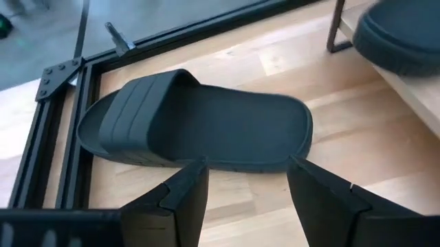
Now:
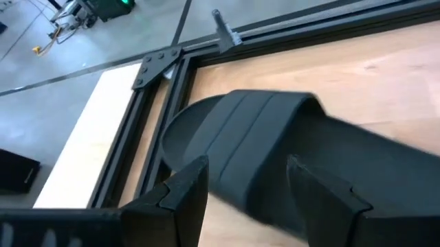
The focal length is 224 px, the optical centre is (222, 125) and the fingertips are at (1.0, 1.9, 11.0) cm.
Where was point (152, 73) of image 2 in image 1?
[56, 83]
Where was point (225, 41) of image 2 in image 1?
[121, 47]
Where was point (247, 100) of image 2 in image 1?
[139, 85]
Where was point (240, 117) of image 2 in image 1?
[136, 96]
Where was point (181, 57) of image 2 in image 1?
[83, 66]
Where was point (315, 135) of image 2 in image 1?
[193, 99]
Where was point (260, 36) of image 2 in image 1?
[150, 40]
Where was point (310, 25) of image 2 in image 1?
[188, 27]
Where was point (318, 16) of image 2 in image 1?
[194, 21]
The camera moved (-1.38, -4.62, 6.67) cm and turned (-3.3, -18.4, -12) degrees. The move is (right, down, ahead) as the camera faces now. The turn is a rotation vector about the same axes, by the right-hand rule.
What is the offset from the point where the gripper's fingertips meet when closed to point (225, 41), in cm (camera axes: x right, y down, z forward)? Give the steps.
In image 1: (121, 47)
Lens distortion: small
With the camera's turn undone = (121, 47) rotated by (3.3, 18.4, 12) degrees = (215, 27)
Disparity in y = 27 − 41 = -14 px
Pixels from centre = 27 − 125 = -98 px
Depth = (focal length × move down − pixels from centre × move ahead) ÷ disparity = (224 × (-4.62) − (-98) × 6.67) ÷ (-14) = (-1034.88 − (-653.66)) ÷ (-14) = -381.22 ÷ (-14) = 27.2 cm
Right of the camera = (x − centre x) × depth ÷ focal length = (225 − 222) × 27.2 ÷ 224 = 0.4 cm
Down from the camera = (y − centre y) × depth ÷ focal length = (41 − 125) × 27.2 ÷ 224 = -10.2 cm
From the fingertips = (right, down, depth) − fingertips = (0.4, -10.2, 27.2) − (1.0, 1.9, 11.0) = (-0.6, -12.1, 16.2) cm
Between the fingers? no
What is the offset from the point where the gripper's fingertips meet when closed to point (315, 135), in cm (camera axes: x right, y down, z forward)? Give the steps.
In image 1: (193, 99)
Lens distortion: small
With the camera's turn undone = (193, 99) rotated by (3.3, 18.4, 12) degrees = (273, 87)
Disparity in y = 87 − 135 = -48 px
Pixels from centre = 87 − 125 = -38 px
Depth = (focal length × move down − pixels from centre × move ahead) ÷ disparity = (224 × (-4.62) − (-38) × 6.67) ÷ (-48) = (-1034.88 − (-253.46)) ÷ (-48) = -781.42 ÷ (-48) = 16.3 cm
Right of the camera = (x − centre x) × depth ÷ focal length = (315 − 222) × 16.3 ÷ 224 = 6.8 cm
Down from the camera = (y − centre y) × depth ÷ focal length = (135 − 125) × 16.3 ÷ 224 = 0.7 cm
From the fingertips = (right, down, depth) − fingertips = (6.8, 0.7, 16.3) − (1.0, 1.9, 11.0) = (5.8, -1.2, 5.3) cm
Between the fingers? no
